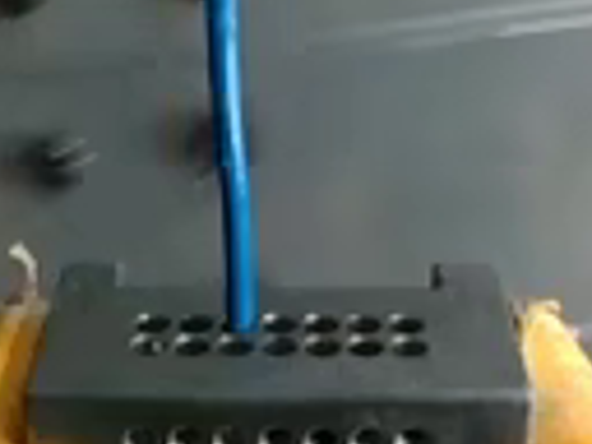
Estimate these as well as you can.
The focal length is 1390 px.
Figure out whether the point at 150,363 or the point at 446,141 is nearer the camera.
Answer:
the point at 150,363
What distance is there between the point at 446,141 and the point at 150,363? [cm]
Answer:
approx. 13.0 cm
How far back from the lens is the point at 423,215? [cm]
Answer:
approx. 24.0 cm
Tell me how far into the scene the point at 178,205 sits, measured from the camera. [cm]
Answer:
approx. 23.7 cm
